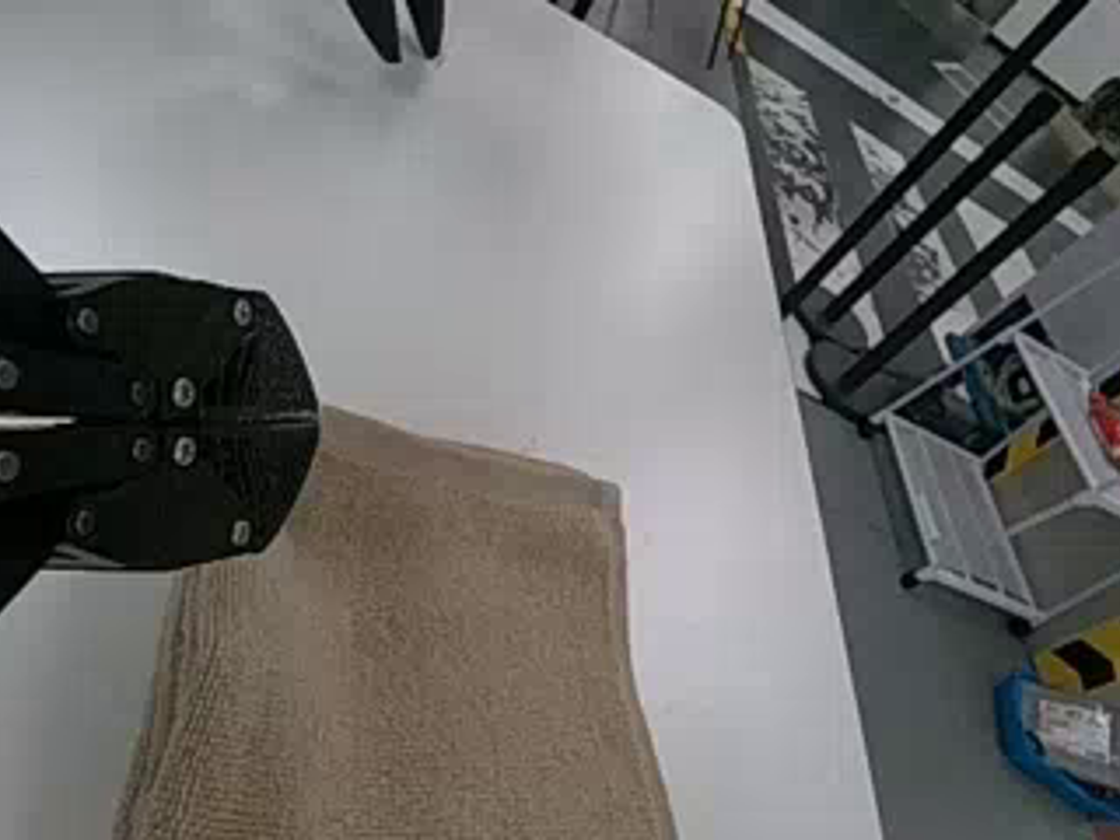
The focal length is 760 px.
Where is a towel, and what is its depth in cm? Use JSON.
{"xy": [449, 645], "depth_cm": 29.4}
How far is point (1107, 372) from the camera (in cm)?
209.4
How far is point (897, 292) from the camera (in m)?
3.076
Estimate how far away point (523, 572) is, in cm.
32.7
